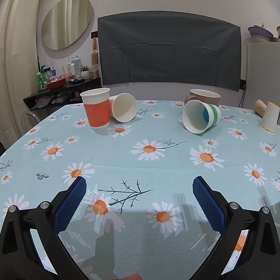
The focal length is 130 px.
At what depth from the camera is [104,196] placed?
0.505 feet

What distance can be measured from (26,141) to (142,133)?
0.327m

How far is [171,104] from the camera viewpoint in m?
0.454

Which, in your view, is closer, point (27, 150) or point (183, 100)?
point (27, 150)

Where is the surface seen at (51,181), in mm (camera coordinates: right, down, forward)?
(-140, 65, 169)

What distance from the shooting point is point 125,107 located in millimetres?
331

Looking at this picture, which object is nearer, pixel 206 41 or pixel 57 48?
pixel 206 41

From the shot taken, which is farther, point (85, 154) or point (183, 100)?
point (183, 100)

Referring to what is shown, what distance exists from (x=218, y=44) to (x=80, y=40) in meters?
1.098

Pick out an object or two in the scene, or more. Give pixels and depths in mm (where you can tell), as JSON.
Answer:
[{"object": "red-banded paper cup", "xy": [96, 109], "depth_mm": 274}, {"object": "green-banded cup", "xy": [200, 116], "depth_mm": 289}, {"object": "yellow-rimmed cup", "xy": [269, 116]}, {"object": "plain white cup", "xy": [123, 107], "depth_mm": 329}, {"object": "daisy tablecloth", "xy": [150, 168], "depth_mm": 196}, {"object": "tan cup", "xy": [259, 105]}]

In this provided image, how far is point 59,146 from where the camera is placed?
25.3 cm

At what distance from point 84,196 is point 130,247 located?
0.087 meters

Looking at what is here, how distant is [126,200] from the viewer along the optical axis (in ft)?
0.489

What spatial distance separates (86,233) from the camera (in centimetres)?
10.9

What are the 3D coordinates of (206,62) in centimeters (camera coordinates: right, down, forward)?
(50.3, -58.2, 78.2)

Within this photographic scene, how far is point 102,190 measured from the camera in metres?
0.162

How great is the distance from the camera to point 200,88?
2.974ft

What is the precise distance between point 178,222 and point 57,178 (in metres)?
0.185
